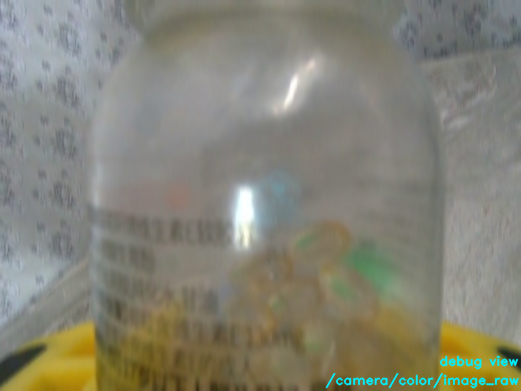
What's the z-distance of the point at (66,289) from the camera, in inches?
approximately 20 inches
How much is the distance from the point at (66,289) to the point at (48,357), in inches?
approximately 21 inches
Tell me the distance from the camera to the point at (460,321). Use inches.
approximately 9 inches
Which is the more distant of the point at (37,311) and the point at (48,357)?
the point at (37,311)
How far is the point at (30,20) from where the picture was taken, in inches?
approximately 19 inches
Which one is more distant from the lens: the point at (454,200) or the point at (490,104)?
the point at (490,104)
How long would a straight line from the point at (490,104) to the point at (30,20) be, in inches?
approximately 27 inches
